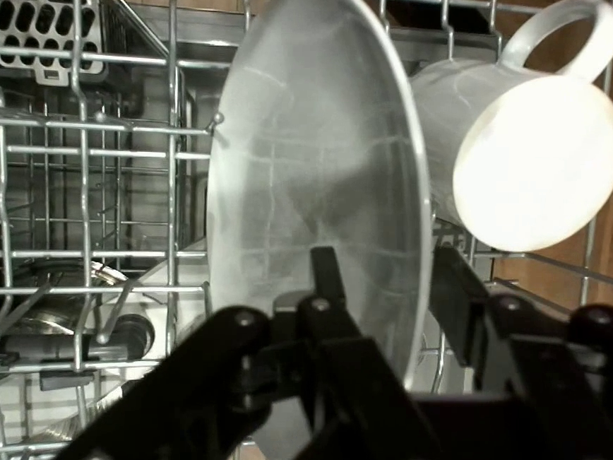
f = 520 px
What distance is there between point 126,225 and point 438,164 in cm? Digits only. 54.3
What distance is there between point 245,87 and point 597,239 in cm? Digits only. 99.0
What distance is there between point 118,407 and point 573,148 in cm? Digits only. 21.4
What's the depth to point 245,87 in cm? Digits only. 24.7
Does point 573,148 fall at a range of less than 10 cm from the camera? (yes/no) No.
Tell me the distance between the camera and point 438,164. Use cm. Digits only. 24.2
